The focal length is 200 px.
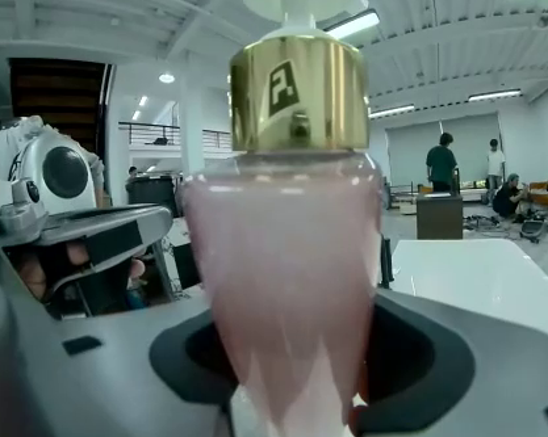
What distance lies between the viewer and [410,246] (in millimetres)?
1115

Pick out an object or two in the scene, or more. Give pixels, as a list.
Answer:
- gold collar [296,92]
- bottle [285,249]

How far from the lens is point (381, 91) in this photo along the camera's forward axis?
3.302 m

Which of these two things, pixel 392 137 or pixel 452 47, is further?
pixel 392 137

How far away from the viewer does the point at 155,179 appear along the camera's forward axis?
235.6 cm

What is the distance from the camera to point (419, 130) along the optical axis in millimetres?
4243

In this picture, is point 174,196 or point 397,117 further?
point 397,117

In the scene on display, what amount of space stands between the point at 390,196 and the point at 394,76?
11.698ft

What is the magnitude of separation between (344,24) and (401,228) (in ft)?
11.414

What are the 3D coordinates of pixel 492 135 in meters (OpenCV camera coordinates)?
(5.746, -2.063, 3.035)

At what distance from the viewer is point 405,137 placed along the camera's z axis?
179.87 inches

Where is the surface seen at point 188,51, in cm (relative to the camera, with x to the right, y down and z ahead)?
(-124.0, -214.3, 205.5)

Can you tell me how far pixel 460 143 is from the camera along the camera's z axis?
12.132 ft

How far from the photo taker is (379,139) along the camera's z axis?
5096mm

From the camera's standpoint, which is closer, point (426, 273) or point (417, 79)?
point (426, 273)

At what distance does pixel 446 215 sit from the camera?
1.515 meters

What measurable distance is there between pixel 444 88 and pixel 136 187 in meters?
5.645

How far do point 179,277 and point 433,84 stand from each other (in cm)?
536.2
